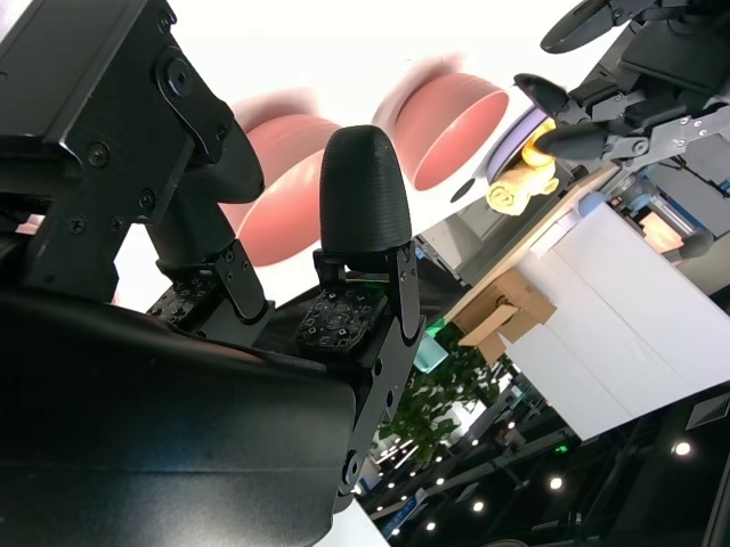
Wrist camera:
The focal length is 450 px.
Need depth of the point at (665, 424) from the camera. Measure in meters. Digits only.
3.90
Need depth of the point at (556, 229) from the camera. Measure in meters. Digits only.
2.16
Need depth of the point at (254, 18) from the camera. Measure in meters. Digits only.
0.23
Need depth of the point at (667, 186) from the camera. Measure in meters. Digits only.
2.99
Need depth of the point at (122, 292) from the camera. Measure in meters. Digits only.
0.33
